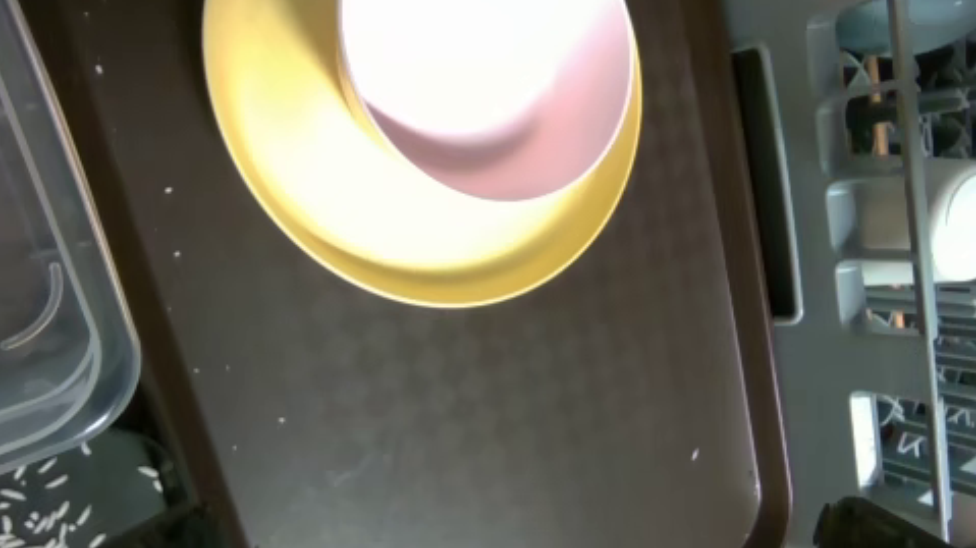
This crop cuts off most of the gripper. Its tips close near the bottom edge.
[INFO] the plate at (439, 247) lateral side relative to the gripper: Left.
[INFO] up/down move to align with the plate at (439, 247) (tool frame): 3.2 cm down.
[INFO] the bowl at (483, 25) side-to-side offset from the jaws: 1.5 cm left.
